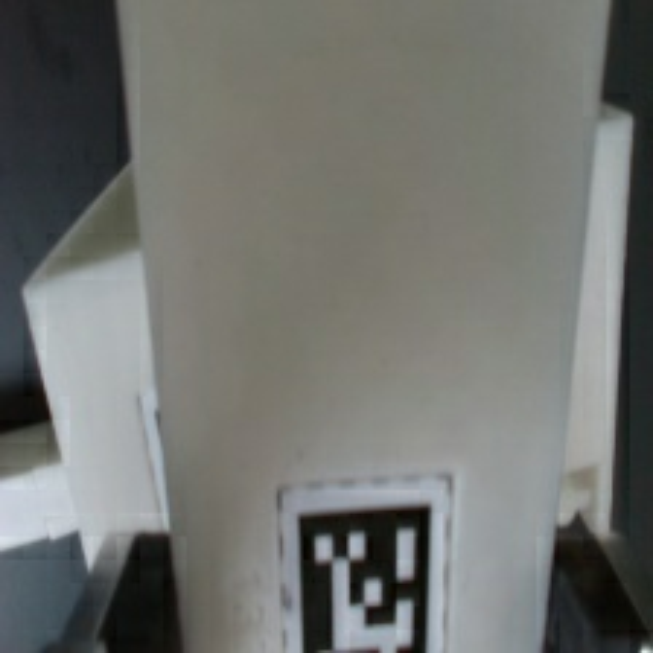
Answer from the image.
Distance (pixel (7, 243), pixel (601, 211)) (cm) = 24.2
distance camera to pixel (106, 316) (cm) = 9.6
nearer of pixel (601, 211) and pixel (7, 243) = pixel (601, 211)
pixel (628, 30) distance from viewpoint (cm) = 22.1
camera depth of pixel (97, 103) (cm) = 20.8
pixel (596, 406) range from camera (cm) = 10.1
